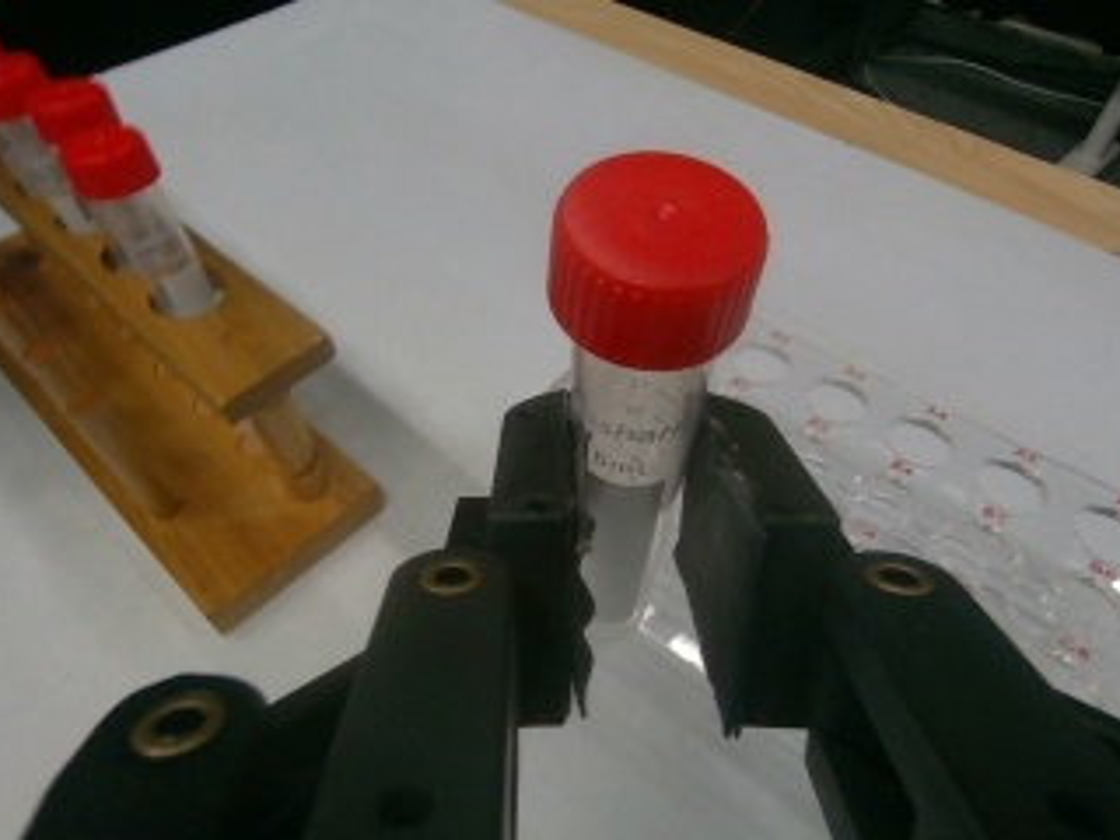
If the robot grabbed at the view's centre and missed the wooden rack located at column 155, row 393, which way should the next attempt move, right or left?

left

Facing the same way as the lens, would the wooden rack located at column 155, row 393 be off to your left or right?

left

